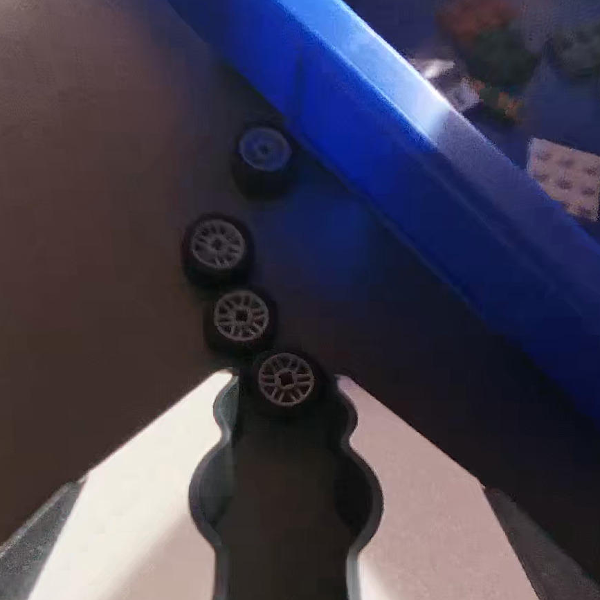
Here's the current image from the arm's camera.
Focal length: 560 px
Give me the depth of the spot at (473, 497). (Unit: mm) Roughly 89 mm.
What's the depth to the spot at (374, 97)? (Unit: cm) I'd estimate 13.4 cm.
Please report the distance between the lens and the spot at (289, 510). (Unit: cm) About 13.9 cm from the camera.
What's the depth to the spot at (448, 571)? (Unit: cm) It's about 7.3 cm away.
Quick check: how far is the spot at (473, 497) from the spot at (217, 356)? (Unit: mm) Somewhere around 87 mm.
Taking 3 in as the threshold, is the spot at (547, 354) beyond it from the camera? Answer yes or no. yes
